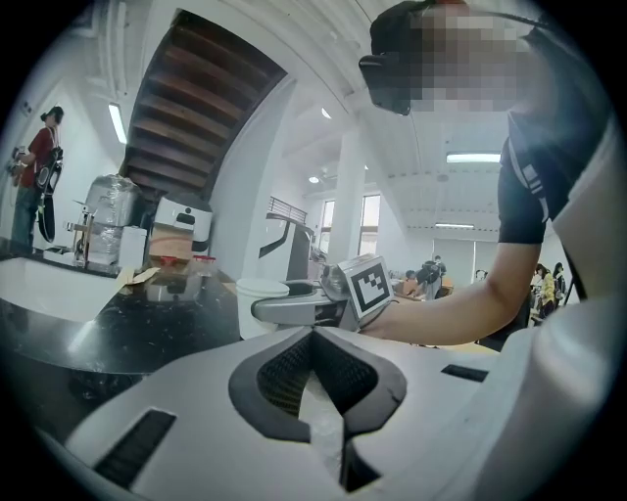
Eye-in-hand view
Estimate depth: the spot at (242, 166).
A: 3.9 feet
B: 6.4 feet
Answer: A
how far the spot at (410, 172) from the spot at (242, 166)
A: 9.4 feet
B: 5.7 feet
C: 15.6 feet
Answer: A
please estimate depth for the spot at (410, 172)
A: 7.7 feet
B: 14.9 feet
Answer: A
